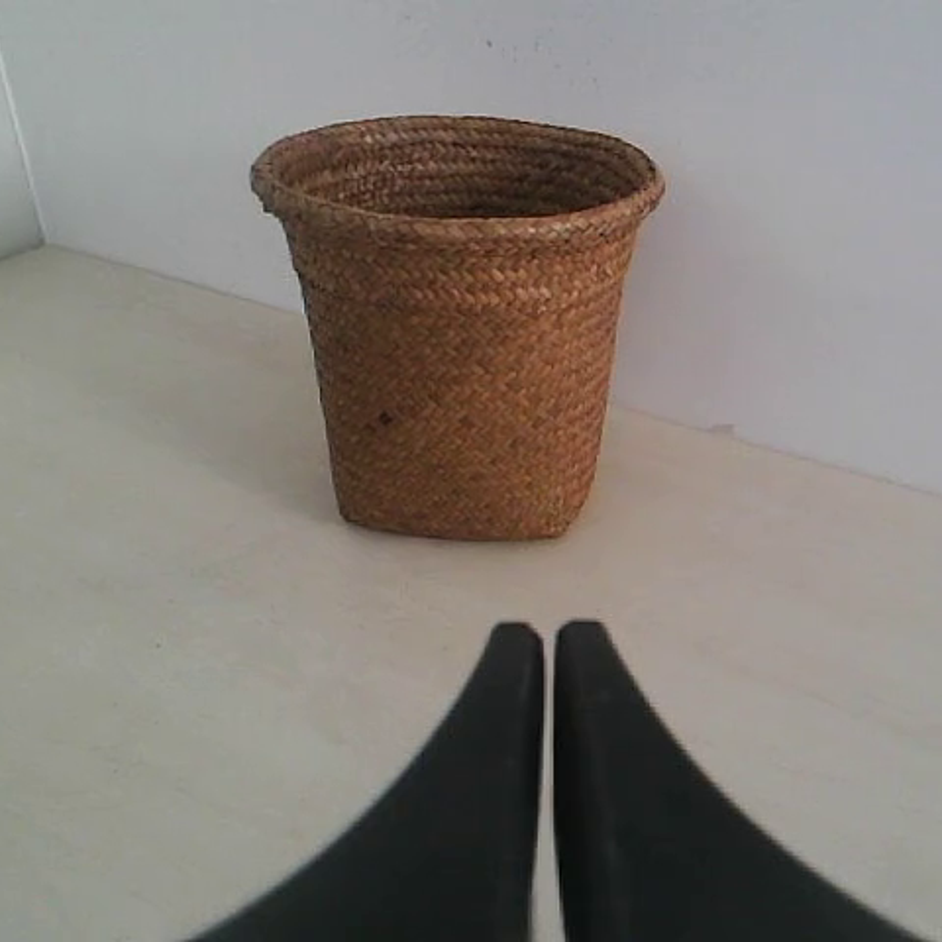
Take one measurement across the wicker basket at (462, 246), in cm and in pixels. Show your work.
True size ≈ 30.9 cm
Opposite edges: (445, 536), (459, 118)
Size in pixels = √((459 - 445)² + (536 - 118)²) = 418 px
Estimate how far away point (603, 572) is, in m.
0.643
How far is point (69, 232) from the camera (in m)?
1.091
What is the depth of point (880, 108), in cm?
61.5
